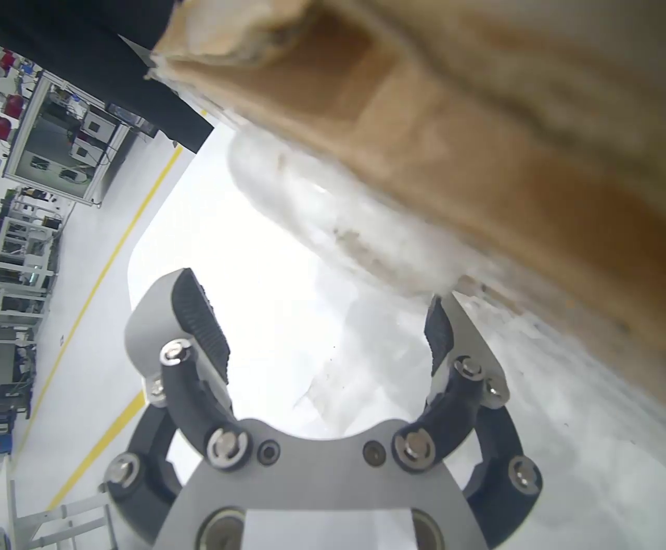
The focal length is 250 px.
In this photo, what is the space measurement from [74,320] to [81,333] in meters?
0.365

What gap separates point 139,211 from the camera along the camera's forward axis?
6.471 ft

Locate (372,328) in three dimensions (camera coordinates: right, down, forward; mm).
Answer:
(39, 41, 196)

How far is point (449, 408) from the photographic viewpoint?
0.069m

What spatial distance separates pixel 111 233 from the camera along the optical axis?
2229 mm

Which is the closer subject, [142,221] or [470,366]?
[470,366]

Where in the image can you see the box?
(467, 129)

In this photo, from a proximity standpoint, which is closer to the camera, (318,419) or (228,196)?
(318,419)

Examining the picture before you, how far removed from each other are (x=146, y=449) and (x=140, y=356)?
0.093 ft

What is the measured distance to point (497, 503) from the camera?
0.057m

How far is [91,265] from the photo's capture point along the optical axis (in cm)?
238.4

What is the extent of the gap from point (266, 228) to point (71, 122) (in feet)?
10.694

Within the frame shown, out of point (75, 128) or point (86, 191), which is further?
point (86, 191)

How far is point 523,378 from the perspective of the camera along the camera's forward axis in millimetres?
141

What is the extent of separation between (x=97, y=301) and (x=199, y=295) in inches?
111.10

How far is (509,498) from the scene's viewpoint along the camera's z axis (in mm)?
57

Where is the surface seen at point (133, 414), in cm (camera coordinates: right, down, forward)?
(-118.1, 85.8, 147.1)

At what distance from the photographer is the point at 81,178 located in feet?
7.828
